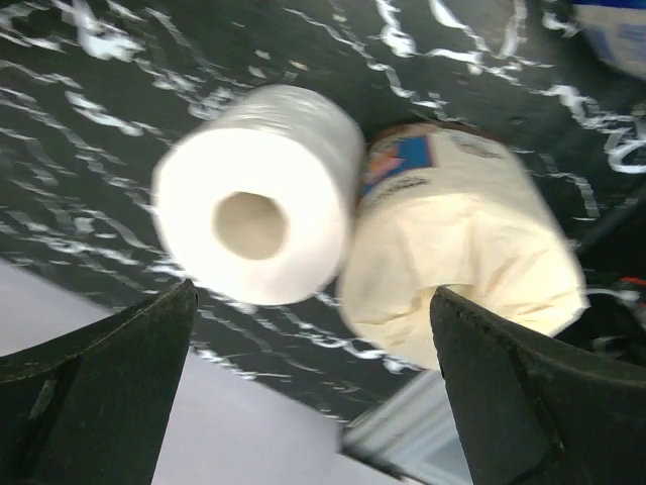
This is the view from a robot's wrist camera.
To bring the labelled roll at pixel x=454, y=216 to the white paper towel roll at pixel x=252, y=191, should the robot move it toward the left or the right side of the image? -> left
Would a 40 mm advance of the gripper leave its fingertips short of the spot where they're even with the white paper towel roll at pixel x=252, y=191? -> yep
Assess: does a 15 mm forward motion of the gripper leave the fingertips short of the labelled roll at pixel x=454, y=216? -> yep
